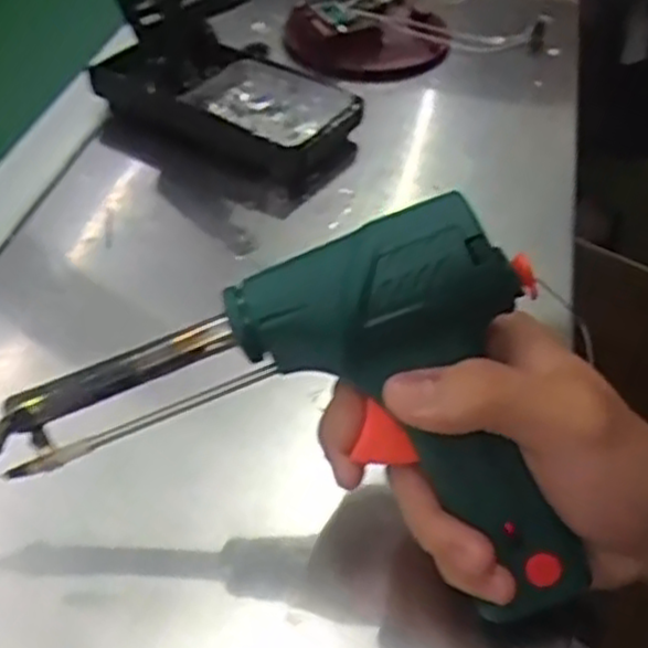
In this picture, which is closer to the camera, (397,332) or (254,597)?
(397,332)

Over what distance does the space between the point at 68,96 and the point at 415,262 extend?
0.36 m

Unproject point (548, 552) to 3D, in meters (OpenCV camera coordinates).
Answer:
(0.075, 0.077, 0.272)

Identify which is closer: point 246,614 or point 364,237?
point 364,237

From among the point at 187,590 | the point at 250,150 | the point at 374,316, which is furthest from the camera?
the point at 250,150

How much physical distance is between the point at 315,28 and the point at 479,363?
0.41 metres

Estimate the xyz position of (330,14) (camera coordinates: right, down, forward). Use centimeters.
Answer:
(0.5, -22.7, 59.6)

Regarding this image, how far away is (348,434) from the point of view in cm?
27.7

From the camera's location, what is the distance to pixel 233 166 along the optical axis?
1.618ft

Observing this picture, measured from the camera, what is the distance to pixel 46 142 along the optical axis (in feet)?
1.66

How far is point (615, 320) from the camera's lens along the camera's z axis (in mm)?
1005

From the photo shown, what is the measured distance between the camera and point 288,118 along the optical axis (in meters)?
0.52

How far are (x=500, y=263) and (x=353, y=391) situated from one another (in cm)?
6.4

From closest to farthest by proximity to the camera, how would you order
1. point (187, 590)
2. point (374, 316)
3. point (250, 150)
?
point (374, 316), point (187, 590), point (250, 150)

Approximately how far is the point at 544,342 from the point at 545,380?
1.05 inches

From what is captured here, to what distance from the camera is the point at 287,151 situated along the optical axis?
466mm

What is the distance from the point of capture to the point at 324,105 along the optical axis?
0.52 m

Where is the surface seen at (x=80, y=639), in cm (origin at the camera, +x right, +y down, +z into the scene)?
(-10.3, 13.4, 34.4)

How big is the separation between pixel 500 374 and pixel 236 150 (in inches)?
11.08

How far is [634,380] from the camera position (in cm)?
107.8

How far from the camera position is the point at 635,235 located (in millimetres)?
1309

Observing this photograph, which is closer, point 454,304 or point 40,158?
point 454,304

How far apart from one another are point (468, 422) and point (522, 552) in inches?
2.33
